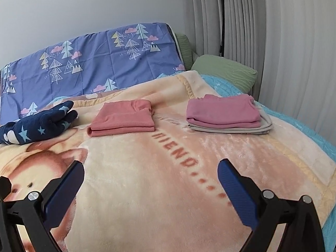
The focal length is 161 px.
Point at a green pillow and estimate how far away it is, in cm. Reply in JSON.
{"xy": [227, 69], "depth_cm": 87.4}
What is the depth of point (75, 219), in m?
0.214
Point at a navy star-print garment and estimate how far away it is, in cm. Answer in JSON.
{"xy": [36, 128], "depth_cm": 41.7}
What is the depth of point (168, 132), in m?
0.412
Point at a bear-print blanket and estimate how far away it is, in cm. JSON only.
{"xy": [154, 175], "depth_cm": 29.0}
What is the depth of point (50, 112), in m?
0.455
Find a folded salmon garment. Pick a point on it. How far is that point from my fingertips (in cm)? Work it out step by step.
Where the fingertips would meet: at (152, 158), depth ≈ 12.9 cm
Folded salmon garment: at (125, 118), depth ≈ 48.4 cm
Ahead = object depth - fingertip depth = 48.4 - 12.9 = 35.5 cm
Right of the fingertips ≈ -7.9 cm
Down from the fingertips ≈ -2.4 cm
Distance = √(ahead² + right² + down²) = √(35.5² + (-7.9)² + (-2.4)²) = 36.4 cm
